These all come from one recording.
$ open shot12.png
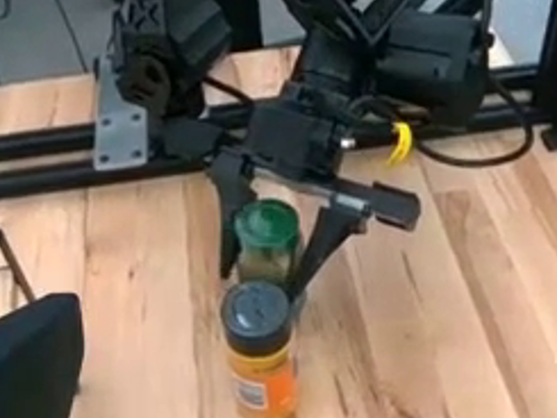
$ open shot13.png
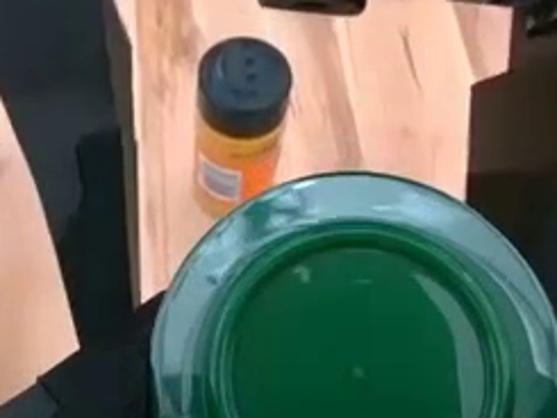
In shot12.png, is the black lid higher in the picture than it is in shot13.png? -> No.
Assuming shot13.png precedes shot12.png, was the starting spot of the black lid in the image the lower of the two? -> No.
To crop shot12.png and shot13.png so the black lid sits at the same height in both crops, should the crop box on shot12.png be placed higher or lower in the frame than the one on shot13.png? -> Lower.
